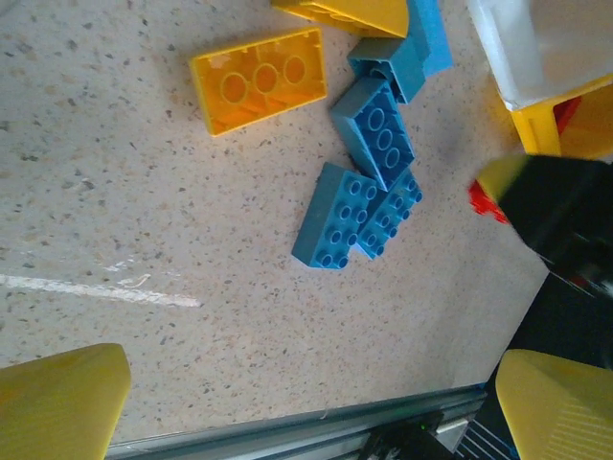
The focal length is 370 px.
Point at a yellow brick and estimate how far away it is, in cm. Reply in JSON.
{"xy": [259, 79], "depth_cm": 16.2}
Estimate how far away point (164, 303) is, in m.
0.197
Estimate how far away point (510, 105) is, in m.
0.293
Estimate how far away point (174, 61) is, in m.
0.155
